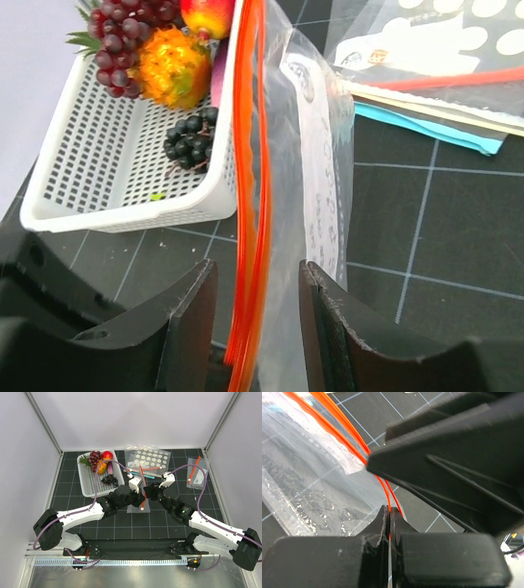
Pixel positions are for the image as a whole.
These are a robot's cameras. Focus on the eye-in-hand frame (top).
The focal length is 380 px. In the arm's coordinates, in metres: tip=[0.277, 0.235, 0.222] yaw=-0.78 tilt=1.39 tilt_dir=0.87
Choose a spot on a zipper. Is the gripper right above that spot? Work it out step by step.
Zipper: at (262, 189)
Where the gripper would land: (268, 282)
Offset right in the image ~ 0.002 m
Offset up in the image ~ 0.040 m
Image right, in the arm's axes = (cos(yaw), sin(yaw)) = (cos(-0.78), sin(-0.78)) = (0.711, -0.703)
Image up, in the arm's axes = (-sin(yaw), cos(yaw)) = (0.703, 0.711)
Move = offset right * image right + offset up * image up = 0.002 * (0.711, -0.703) + 0.040 * (0.703, 0.711) = (0.030, 0.027) m
New position = tip + move = (0.277, 0.235) + (0.030, 0.027) = (0.307, 0.262) m
Distance to move = sqrt(0.030**2 + 0.027**2) = 0.040 m
Lined up (within 0.02 m)? 0.040 >= 0.02, so no
